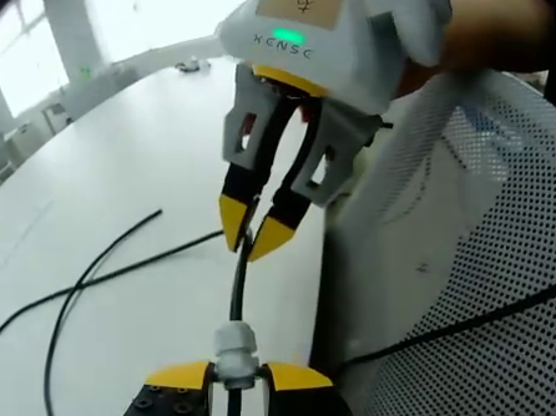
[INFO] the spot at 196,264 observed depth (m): 0.28
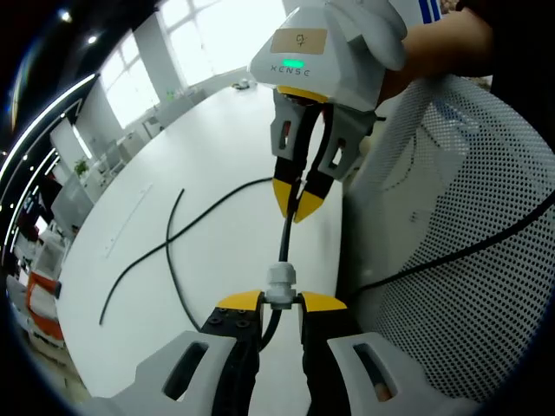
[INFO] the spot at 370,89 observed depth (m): 0.06
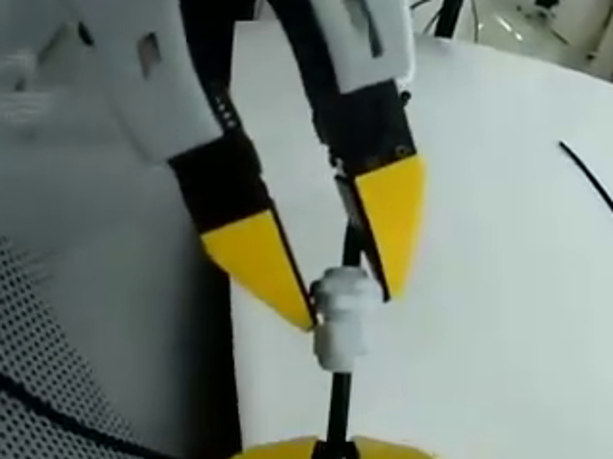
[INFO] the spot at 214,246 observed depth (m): 0.11
